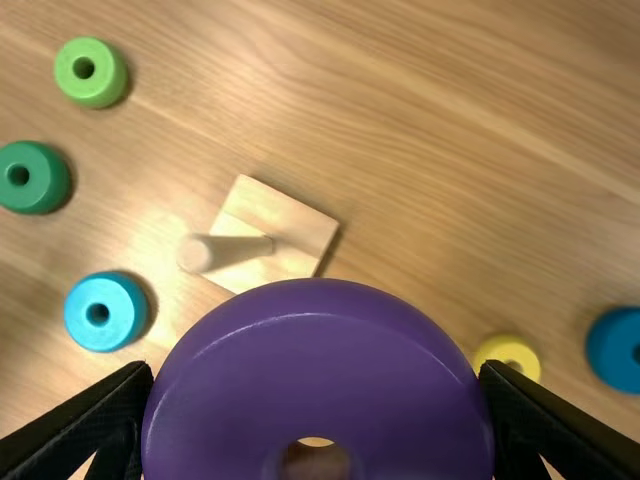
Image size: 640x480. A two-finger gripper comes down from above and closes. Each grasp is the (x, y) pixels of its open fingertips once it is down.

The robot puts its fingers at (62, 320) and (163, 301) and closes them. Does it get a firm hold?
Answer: Yes

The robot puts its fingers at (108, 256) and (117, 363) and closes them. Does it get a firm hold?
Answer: Yes

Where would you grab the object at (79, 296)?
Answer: [[95, 260], [129, 358]]

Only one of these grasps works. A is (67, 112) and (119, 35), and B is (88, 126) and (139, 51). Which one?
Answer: A

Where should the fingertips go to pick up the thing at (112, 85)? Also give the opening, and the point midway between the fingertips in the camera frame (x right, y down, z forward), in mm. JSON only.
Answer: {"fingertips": [[71, 114], [123, 40]], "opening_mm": 73, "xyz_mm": [-174, -133, 310]}

